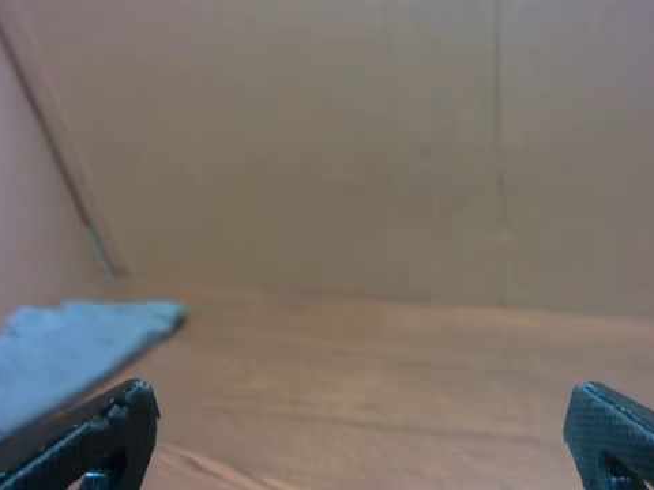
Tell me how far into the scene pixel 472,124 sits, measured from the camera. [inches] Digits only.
22.0
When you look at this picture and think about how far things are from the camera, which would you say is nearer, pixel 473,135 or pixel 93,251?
pixel 473,135
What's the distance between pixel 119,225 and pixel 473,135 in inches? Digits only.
30.6
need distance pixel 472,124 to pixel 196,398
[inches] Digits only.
19.0
